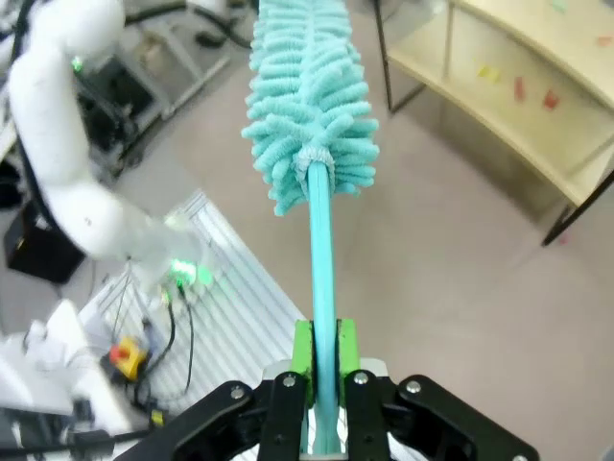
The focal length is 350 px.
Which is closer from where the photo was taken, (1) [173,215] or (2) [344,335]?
(2) [344,335]

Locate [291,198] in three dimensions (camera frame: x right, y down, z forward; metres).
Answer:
(-0.008, -0.021, 0.183)

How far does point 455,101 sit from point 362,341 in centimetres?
41.8

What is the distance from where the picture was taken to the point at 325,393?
0.429 feet

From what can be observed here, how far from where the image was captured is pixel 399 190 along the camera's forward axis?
62.0cm

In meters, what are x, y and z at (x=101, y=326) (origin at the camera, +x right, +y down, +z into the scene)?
(-0.610, 0.263, 0.885)

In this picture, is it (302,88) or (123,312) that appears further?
(123,312)

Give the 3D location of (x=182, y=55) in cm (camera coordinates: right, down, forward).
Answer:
(-76.3, -113.0, 185.1)

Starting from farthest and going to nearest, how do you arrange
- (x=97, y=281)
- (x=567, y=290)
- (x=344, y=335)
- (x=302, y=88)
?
1. (x=97, y=281)
2. (x=567, y=290)
3. (x=302, y=88)
4. (x=344, y=335)

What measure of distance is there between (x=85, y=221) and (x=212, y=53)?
85.56 inches

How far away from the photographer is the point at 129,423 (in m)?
0.67

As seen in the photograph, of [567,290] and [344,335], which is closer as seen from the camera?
[344,335]

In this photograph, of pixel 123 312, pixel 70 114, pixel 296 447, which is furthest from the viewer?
pixel 123 312

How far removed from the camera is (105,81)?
209.9 cm

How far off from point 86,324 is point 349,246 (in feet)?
2.96

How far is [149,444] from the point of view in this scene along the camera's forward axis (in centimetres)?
7.7

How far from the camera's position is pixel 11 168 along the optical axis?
1.81 metres

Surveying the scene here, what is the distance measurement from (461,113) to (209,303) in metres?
0.71

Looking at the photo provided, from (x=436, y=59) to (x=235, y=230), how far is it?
0.49 m

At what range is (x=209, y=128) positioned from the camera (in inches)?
31.17

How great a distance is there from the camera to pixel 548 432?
420 millimetres

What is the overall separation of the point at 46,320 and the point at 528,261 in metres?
2.65

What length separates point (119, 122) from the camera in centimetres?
185.2
